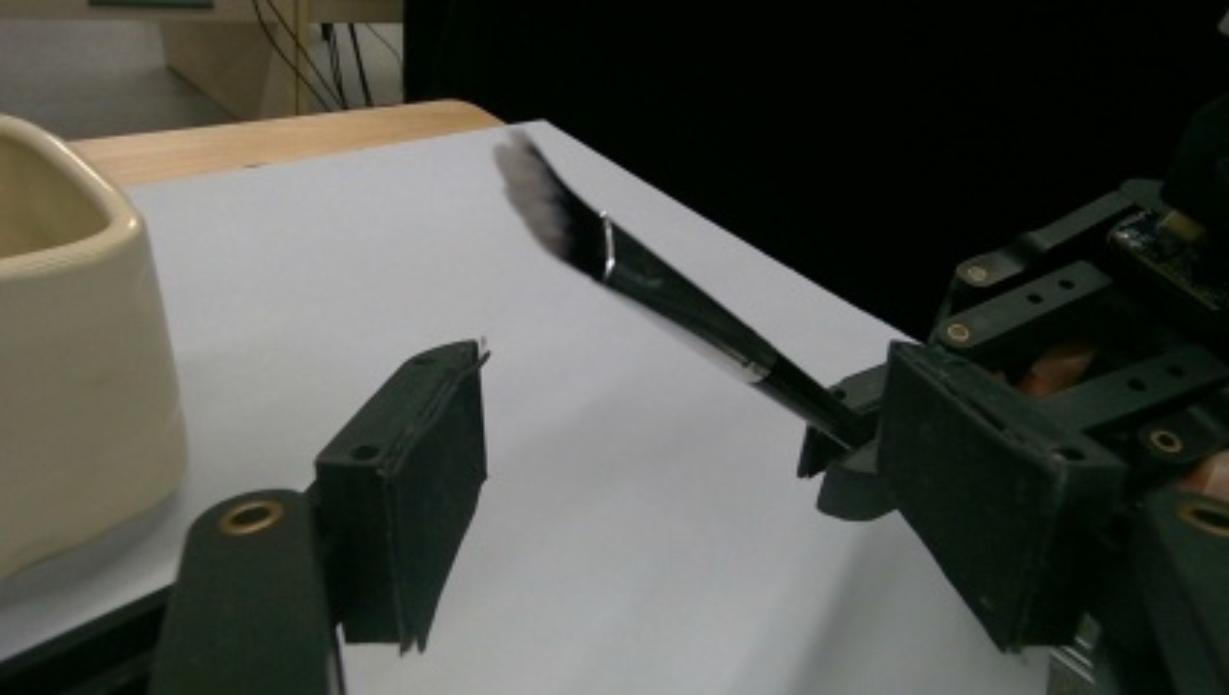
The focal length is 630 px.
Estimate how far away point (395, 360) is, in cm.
30.1
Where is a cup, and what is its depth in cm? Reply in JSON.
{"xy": [91, 412], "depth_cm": 16.9}
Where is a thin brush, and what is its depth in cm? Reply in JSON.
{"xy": [578, 233], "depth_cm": 6.7}
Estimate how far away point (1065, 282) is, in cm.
15.7
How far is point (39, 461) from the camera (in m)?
0.165
